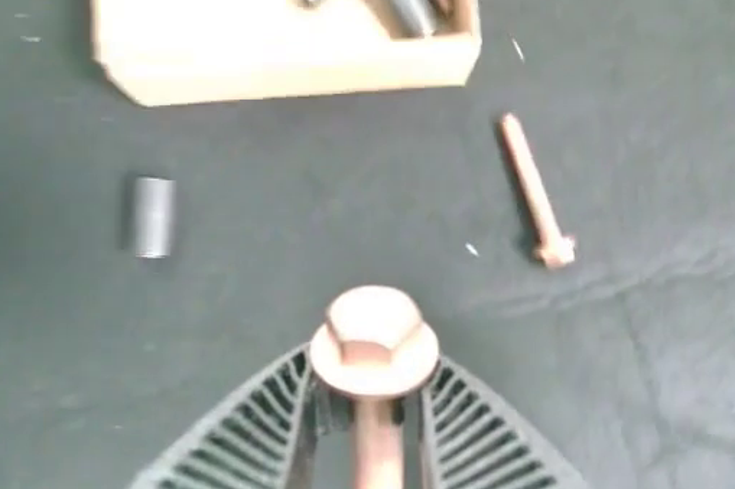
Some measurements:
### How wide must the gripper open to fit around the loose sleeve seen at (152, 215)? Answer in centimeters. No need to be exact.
2 centimeters

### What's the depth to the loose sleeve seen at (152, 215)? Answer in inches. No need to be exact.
11 inches

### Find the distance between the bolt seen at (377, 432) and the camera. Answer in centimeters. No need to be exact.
12 centimeters

